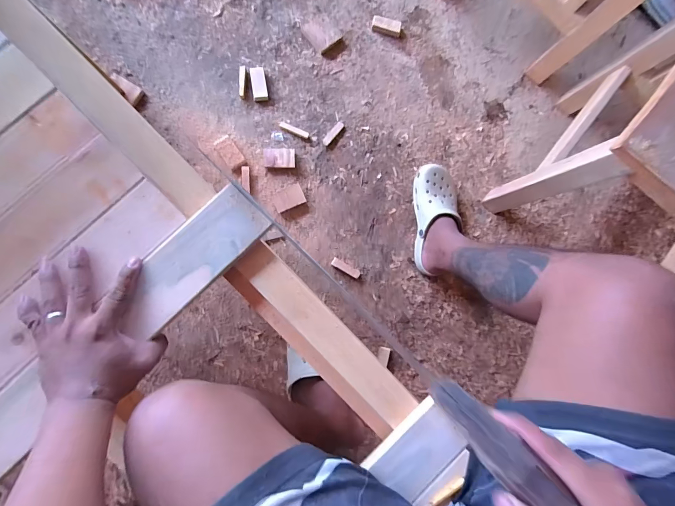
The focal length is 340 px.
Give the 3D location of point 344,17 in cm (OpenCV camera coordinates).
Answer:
(1.9, -63.1, 90.8)

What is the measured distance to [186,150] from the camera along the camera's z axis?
0.846 metres

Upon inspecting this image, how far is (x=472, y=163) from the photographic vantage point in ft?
3.000

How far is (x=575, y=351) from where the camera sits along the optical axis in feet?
1.249

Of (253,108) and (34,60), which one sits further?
(253,108)

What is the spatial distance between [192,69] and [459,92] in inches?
27.57

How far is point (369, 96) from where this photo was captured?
896 millimetres

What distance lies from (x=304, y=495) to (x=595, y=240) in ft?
3.260

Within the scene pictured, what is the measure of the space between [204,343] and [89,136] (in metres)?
0.538

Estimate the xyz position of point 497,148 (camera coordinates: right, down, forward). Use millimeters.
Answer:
(434, -284, 923)

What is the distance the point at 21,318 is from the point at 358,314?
62.3cm

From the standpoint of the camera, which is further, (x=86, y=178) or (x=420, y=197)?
(x=420, y=197)

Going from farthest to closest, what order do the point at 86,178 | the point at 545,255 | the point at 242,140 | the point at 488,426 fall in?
the point at 242,140 → the point at 545,255 → the point at 86,178 → the point at 488,426

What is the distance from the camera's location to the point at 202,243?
0.417 meters

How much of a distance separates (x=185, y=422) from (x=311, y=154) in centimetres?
66.8

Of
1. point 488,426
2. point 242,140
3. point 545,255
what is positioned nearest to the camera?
point 488,426

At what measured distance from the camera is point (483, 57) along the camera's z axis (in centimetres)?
94.3

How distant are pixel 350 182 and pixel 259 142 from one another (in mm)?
247

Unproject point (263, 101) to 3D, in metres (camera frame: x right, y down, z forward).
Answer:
(-0.188, -0.383, 0.857)

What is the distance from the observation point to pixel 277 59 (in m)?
0.873

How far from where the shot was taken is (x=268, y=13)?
878 millimetres

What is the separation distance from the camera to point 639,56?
0.742 m
